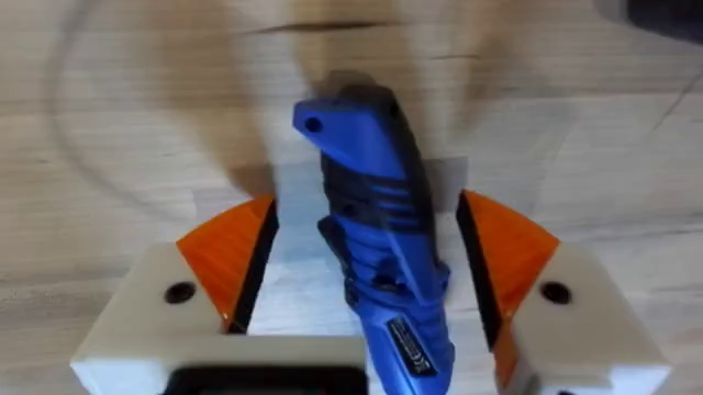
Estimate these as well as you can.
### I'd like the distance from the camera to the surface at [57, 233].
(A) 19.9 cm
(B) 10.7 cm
A

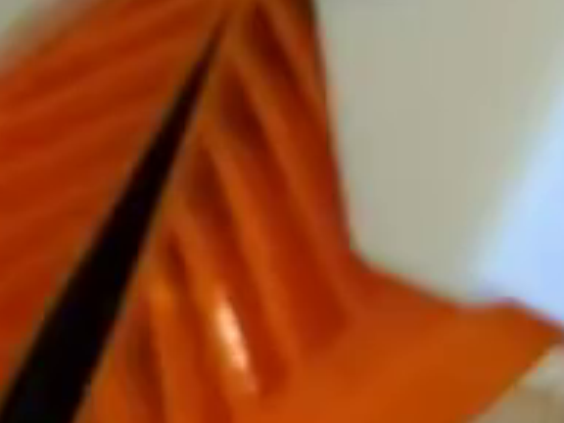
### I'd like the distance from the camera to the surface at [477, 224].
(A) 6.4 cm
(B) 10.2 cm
B

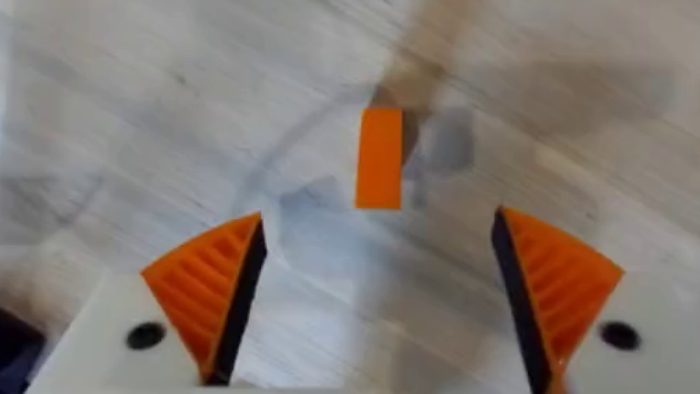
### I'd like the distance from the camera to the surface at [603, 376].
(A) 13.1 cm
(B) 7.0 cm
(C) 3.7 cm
A

